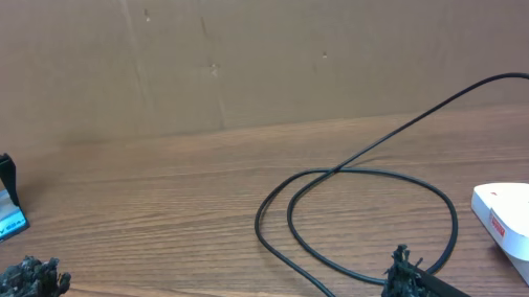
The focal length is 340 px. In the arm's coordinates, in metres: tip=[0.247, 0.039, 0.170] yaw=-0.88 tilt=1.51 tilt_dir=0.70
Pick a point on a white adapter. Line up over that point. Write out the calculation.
White adapter: pixel (515, 207)
Going straight down, the gripper lands: below the image
Offset right in the image ~ 0.213 m
Offset up in the image ~ 0.152 m
Image right, in the arm's axes = (cos(yaw), sin(yaw)) = (cos(-0.88), sin(-0.88)) = (0.637, -0.771)
Image up, in the arm's axes = (-sin(yaw), cos(yaw)) = (0.771, 0.637)
Move = offset right * image right + offset up * image up = 0.213 * (0.637, -0.771) + 0.152 * (0.771, 0.637) = (0.253, -0.067) m
Goal = tip + move = (0.247, 0.039) + (0.253, -0.067) = (0.500, -0.028) m
Length of the move = sqrt(0.253**2 + (-0.067)**2) = 0.262 m
Lined up to begin with (within 0.02 m)? 0.262 >= 0.02, so no
